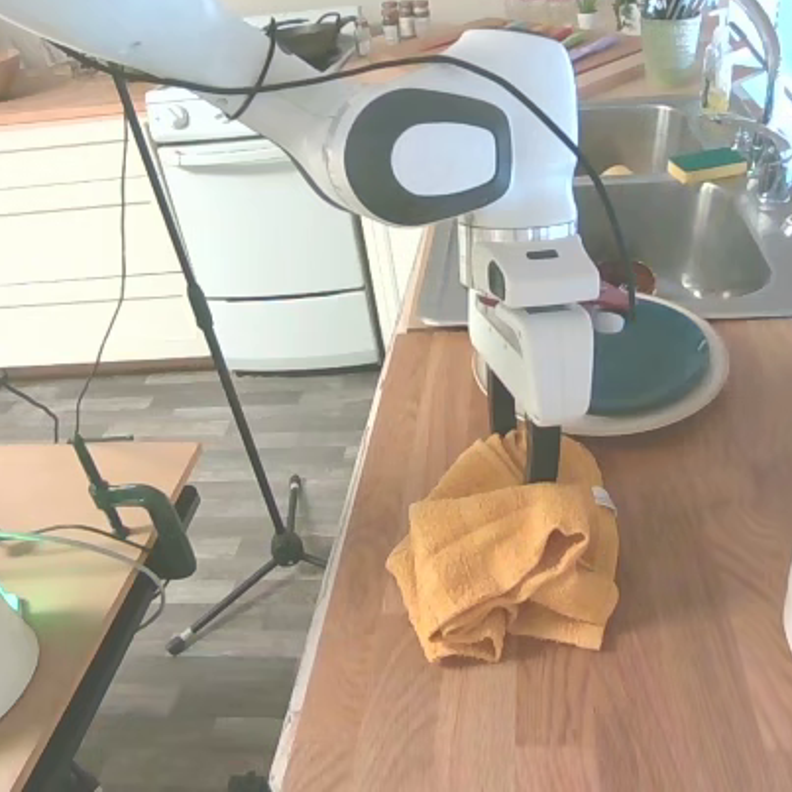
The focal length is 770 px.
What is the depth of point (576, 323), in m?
0.498
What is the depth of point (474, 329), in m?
0.663
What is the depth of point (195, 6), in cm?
48.9
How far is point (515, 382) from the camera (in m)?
0.547
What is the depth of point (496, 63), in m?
0.495
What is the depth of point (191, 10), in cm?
48.7
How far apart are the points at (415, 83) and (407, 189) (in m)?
0.069
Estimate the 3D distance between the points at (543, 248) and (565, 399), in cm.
10.4
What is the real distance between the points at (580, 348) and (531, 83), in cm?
17.5
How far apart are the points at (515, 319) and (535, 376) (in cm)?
3.9
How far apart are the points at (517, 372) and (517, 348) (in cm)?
1.7
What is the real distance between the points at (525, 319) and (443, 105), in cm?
14.4
